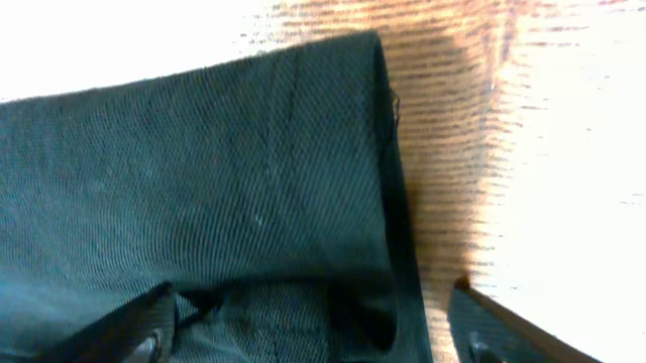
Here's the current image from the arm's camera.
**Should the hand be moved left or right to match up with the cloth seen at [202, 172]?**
left

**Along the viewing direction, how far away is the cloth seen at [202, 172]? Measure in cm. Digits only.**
7.4

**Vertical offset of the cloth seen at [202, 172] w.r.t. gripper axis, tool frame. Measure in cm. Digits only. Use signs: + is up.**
4.2

